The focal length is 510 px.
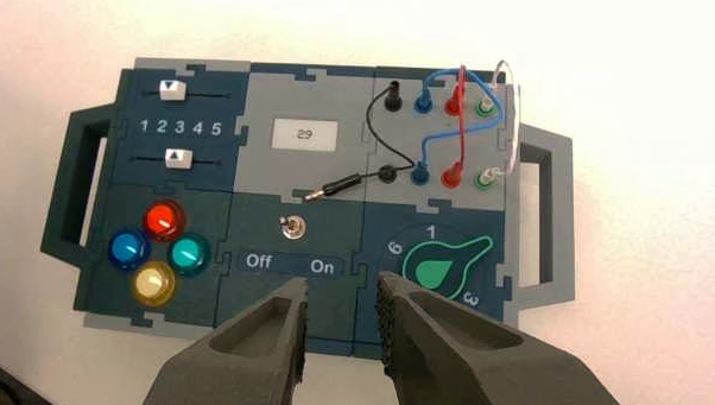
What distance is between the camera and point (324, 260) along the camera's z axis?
0.364m

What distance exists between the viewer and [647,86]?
490mm

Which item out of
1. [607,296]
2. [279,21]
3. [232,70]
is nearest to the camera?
[232,70]

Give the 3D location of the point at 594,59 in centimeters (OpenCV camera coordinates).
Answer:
(22.3, -13.6, 49.7)

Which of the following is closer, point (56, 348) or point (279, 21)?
point (56, 348)

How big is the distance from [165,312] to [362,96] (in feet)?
0.725

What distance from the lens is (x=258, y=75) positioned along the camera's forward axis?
1.316 ft

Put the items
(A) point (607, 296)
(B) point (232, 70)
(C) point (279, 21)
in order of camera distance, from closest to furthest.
(B) point (232, 70)
(A) point (607, 296)
(C) point (279, 21)

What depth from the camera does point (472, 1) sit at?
20.29 inches

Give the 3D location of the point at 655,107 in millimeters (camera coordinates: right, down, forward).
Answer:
(271, -87, 485)

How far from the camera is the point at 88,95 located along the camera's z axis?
498mm

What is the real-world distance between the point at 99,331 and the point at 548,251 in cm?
38.4

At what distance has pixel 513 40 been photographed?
50.4 centimetres

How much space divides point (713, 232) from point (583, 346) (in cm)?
15.1

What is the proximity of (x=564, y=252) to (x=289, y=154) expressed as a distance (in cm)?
20.9

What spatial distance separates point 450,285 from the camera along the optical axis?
1.109ft

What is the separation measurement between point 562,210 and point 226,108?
0.860 ft

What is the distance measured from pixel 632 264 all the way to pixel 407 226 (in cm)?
21.6

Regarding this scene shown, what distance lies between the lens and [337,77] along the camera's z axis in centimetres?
39.9

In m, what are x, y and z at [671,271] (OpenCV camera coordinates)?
(0.264, 0.058, 0.448)

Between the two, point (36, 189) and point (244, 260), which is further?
point (36, 189)

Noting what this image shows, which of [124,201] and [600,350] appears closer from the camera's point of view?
[124,201]

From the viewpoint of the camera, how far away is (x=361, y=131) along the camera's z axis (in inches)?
15.29
